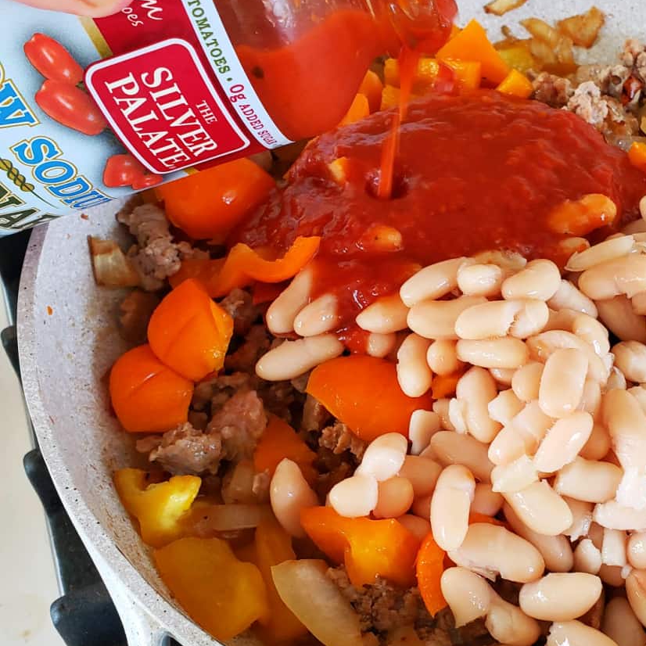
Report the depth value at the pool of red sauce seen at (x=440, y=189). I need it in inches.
Around 14.6 inches.
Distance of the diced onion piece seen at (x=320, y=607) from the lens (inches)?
Close to 12.5 inches.
